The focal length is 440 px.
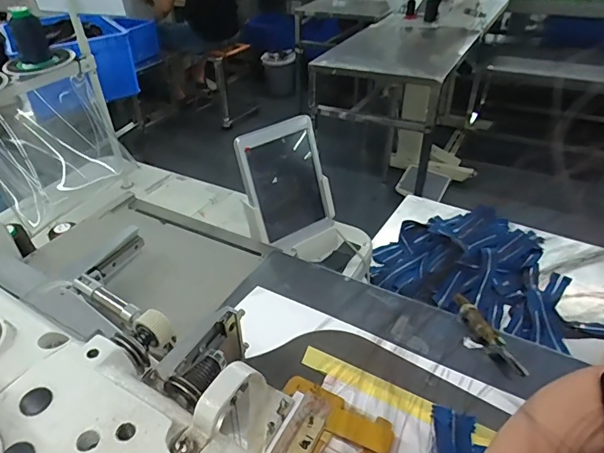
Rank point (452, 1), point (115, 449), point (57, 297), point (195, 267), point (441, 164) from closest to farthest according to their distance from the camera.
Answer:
point (115, 449) < point (57, 297) < point (195, 267) < point (452, 1) < point (441, 164)

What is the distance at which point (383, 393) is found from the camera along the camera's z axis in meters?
0.466

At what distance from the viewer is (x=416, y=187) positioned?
225.0 cm

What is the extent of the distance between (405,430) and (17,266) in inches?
19.67

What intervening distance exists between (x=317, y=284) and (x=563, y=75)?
2406 mm

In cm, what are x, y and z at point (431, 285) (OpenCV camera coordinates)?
(25.5, 11.7, 90.4)

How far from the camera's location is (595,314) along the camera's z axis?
0.902 metres

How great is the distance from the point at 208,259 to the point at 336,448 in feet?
1.061

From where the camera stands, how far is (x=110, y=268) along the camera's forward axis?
0.560m

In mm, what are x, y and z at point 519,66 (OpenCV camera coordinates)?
(1117, -823, 2389)

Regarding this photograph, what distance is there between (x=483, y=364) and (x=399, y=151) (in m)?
2.010

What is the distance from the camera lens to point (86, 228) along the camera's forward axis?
0.696 metres

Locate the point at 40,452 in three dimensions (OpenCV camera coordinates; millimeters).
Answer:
(-96, 84, 158)

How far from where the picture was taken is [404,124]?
173.2 centimetres

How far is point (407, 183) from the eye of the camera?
221.5 cm

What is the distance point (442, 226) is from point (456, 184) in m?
1.290

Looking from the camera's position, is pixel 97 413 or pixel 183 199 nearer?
pixel 97 413

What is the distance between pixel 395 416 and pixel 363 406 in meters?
0.031

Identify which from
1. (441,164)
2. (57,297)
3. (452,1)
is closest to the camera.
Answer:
(57,297)

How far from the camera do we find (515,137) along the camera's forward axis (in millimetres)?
2552

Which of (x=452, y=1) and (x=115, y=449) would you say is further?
(x=452, y=1)

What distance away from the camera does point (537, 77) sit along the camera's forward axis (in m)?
2.368

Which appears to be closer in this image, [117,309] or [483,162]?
[117,309]
